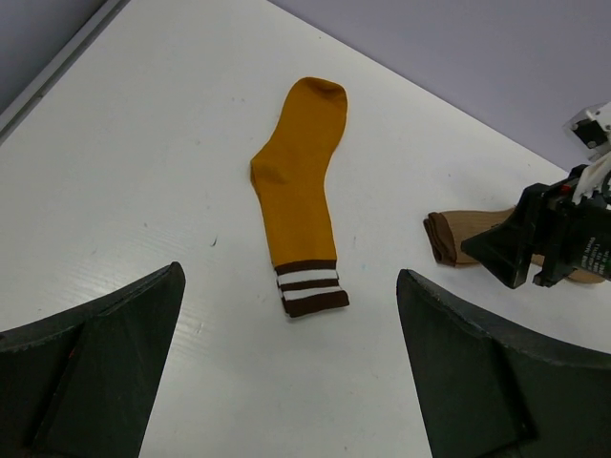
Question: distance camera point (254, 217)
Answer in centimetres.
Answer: About 41.7 cm.

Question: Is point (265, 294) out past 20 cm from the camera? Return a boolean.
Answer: True

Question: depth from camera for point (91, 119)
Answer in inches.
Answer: About 15.4 in.

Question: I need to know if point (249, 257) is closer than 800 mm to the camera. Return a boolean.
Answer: True

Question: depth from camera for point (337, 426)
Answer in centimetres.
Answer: About 36.8 cm.

